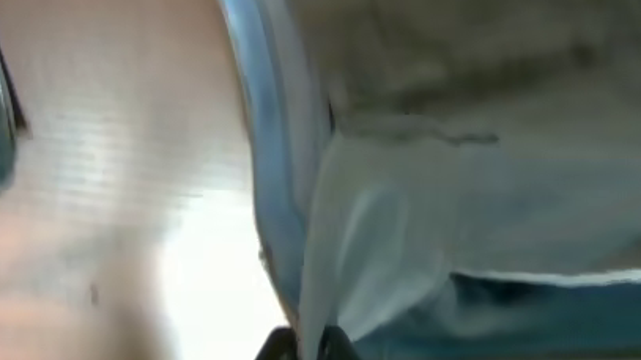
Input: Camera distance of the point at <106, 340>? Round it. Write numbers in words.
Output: thirty centimetres
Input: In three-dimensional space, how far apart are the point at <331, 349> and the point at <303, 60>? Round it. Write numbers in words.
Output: nineteen centimetres
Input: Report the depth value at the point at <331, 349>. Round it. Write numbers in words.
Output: eight centimetres
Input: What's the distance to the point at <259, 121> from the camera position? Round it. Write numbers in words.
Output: twenty-six centimetres
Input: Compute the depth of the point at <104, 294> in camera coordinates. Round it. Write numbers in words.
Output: twenty-eight centimetres
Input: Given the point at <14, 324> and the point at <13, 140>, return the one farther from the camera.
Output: the point at <14, 324>
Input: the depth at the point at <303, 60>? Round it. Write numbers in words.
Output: twenty-five centimetres
